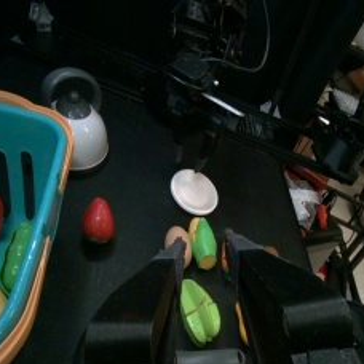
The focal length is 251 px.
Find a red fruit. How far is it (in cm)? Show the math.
Position in the image: (99, 219)
Endpoints: (82, 220), (114, 220)
Apparent span = 114 - 82 = 32 px
Actual span ≈ 4.4 cm
Depth = focal length * actual span / apparent span = 251 * 4.4 / 32 = 34.5 cm
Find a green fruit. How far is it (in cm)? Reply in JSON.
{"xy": [195, 307], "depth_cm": 33.6}
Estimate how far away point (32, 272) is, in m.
0.198
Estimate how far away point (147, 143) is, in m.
0.565
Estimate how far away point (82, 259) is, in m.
0.365
